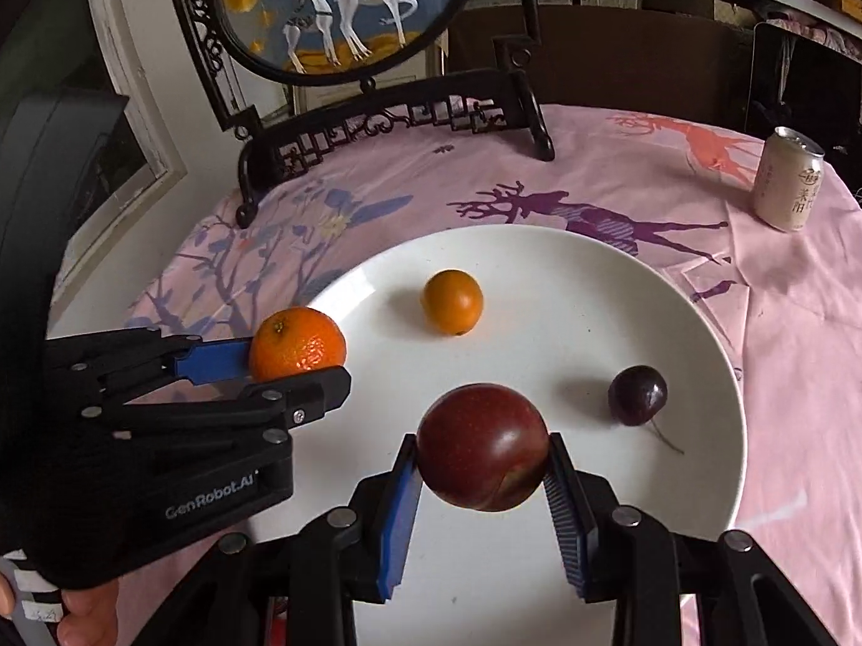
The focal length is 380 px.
After a horizontal flip of the picture, would the dark red plum sit further to the left or right than the cherry @ [638, 393]?
Answer: right
Once the image is turned upside down by a half-turn rotation, is the cherry @ [638, 393] on the right or left of the dark red plum?
Answer: left
Would the cherry @ [638, 393] need a longer hook than the dark red plum to pull it in to the camera?
Answer: yes
